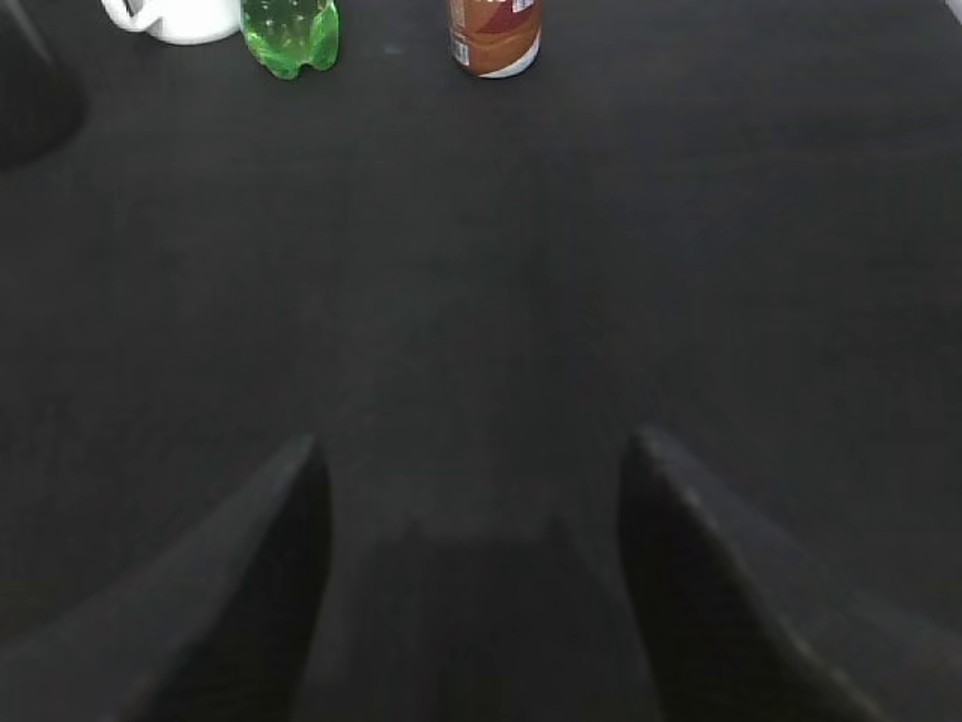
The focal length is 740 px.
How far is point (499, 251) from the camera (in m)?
0.367
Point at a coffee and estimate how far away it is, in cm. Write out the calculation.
Pixel: (492, 33)
Opposite edges: (450, 39), (540, 39)
Size in the image = 540 − 450 = 90 px
Actual size ≈ 5.3 cm
Depth = focal length × actual size ÷ size in the image = 740 × 5.3 ÷ 90 = 43.6 cm
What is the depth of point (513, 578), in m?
0.273
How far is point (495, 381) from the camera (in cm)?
32.4
